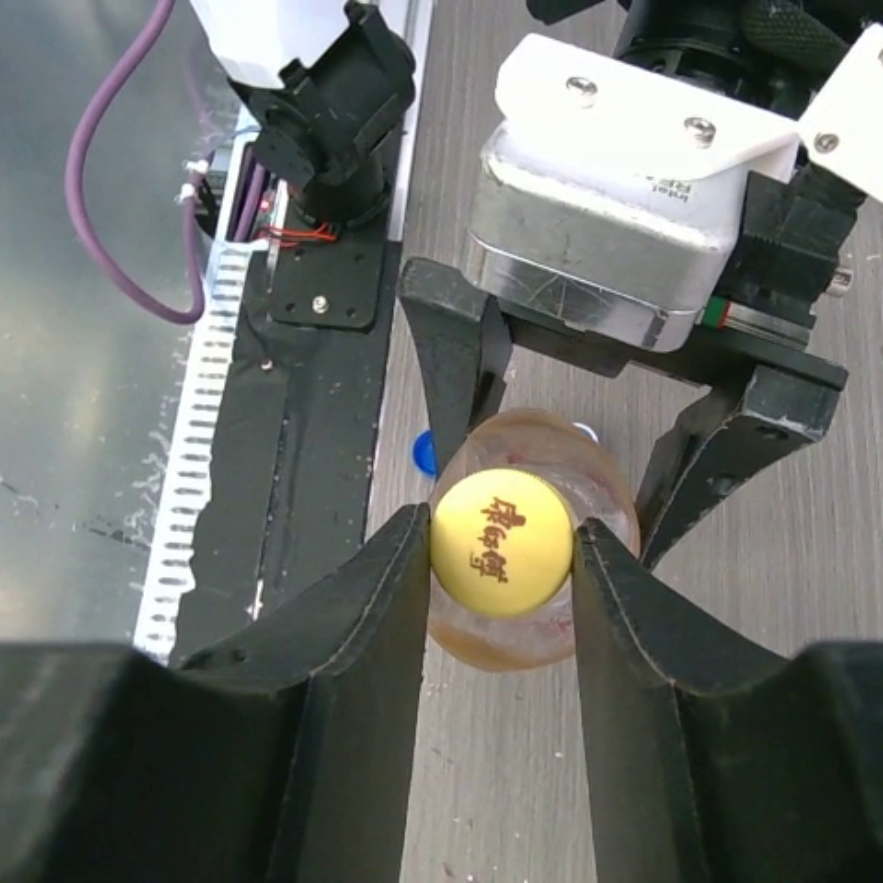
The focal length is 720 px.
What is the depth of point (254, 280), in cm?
48.1
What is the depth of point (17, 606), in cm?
42.6
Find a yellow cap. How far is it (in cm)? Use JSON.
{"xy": [501, 532], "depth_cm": 13.1}
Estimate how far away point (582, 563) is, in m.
0.11
